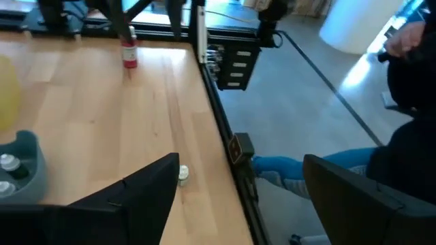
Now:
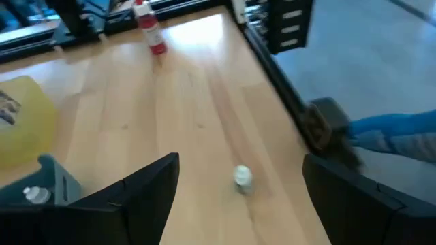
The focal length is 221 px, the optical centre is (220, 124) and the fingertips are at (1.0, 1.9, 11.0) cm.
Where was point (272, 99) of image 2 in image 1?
[212, 126]
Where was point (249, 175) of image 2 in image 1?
[187, 173]
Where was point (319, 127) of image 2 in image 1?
[236, 150]
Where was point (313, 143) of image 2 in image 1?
[232, 160]
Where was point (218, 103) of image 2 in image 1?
[172, 120]
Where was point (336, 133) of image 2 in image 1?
[246, 157]
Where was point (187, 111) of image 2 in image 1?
[147, 121]
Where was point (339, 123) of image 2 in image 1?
[248, 150]
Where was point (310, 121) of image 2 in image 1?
[232, 146]
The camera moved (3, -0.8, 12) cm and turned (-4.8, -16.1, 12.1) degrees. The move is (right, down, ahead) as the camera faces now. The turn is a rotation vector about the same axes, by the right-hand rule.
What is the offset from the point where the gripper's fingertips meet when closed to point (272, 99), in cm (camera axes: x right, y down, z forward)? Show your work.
In image 1: (212, 126)
Lens distortion: small
Corrected for the turn = (212, 126) rotated by (4.8, 16.1, -12.1) degrees = (273, 102)
Parallax in y = 102 - 99 = 3 px, too small to triangulate
Estimated depth ≈ 33.8 cm
Right of the camera ≈ 8.1 cm
Down from the camera ≈ -3.9 cm
Offset = (right, down, depth) - fingertips = (8.1, -3.9, 33.8) - (1.0, 1.9, 11.0) = (7.1, -5.8, 22.8) cm
If I closed now, would that point be between the fingertips? no
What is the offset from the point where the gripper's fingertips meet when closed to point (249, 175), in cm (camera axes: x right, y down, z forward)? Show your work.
In image 1: (187, 173)
Lens distortion: small
Corrected for the turn = (187, 173) rotated by (4.8, 16.1, -12.1) degrees = (258, 153)
Parallax in y = 153 - 175 = -22 px
Pixels from centre = 153 - 124 = 29 px
Depth = (focal length * move down - pixels from centre * move ahead) / parallax = (221 * (-0.8) - 29 * 12) / (-22) = (-176.8 - 348) / (-22) = -524.8 / (-22) = 23.9 cm
Right of the camera = (x - centre x) * depth / focal length = (249 - 220) * 23.9 / 221 = 3.1 cm
Down from the camera = (y - centre y) * depth / focal length = (175 - 124) * 23.9 / 221 = 5.5 cm
Offset = (right, down, depth) - fingertips = (3.1, 5.5, 23.9) - (1.0, 1.9, 11.0) = (2.1, 3.6, 12.9) cm
If I closed now, would that point be between the fingertips? no
